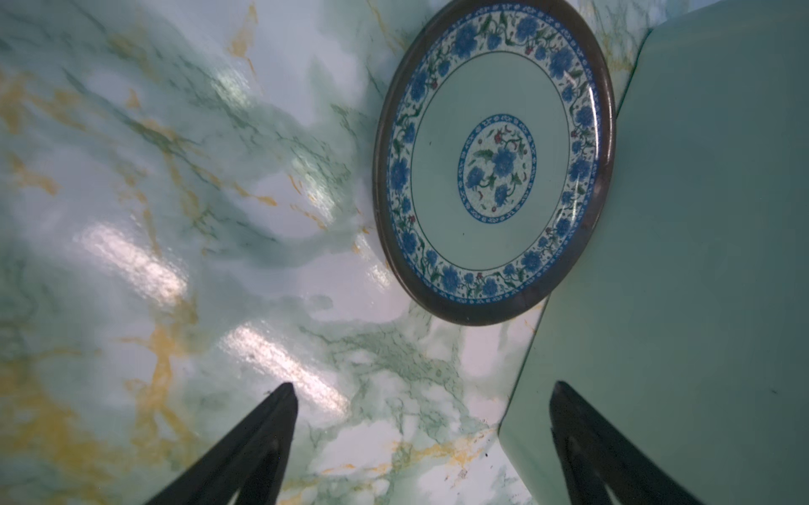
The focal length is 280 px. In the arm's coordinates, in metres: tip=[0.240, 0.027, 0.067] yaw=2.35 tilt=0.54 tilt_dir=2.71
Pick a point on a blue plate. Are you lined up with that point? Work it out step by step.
Blue plate: pixel (495, 162)
Going straight down, the gripper lands at: (363, 315)
Offset right in the picture ≈ 0.076 m
Offset up in the picture ≈ 0.068 m
Picture right, in the arm's axes = (cos(yaw), sin(yaw)) = (cos(2.35), sin(2.35)) = (-0.703, 0.711)
Picture up, in the arm's axes = (-sin(yaw), cos(yaw)) = (-0.711, -0.703)
Move = offset right × picture right + offset up × picture up = 0.076 × (-0.703, 0.711) + 0.068 × (-0.711, -0.703) = (-0.102, 0.006) m
Goal = tip + move = (0.240, 0.027) + (-0.102, 0.006) = (0.138, 0.033) m
Distance to move = √((-0.102)² + 0.006²) = 0.102 m
Lined up (within 0.02 m)? 0.102 ≥ 0.02, so no
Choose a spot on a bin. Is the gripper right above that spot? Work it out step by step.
Bin: pixel (700, 219)
Going straight down, the gripper lands at: (363, 315)
Offset right in the picture ≈ 0.157 m
Offset up in the picture ≈ 0.042 m
Picture right, in the arm's axes = (cos(yaw), sin(yaw)) = (cos(2.35), sin(2.35)) = (-0.703, 0.711)
Picture up, in the arm's axes = (-sin(yaw), cos(yaw)) = (-0.711, -0.703)
Move = offset right × picture right + offset up × picture up = 0.157 × (-0.703, 0.711) + 0.042 × (-0.711, -0.703) = (-0.140, 0.082) m
Goal = tip + move = (0.240, 0.027) + (-0.140, 0.082) = (0.100, 0.109) m
Distance to move = √((-0.140)² + 0.082²) = 0.162 m
Lined up (within 0.02 m)? 0.162 ≥ 0.02, so no
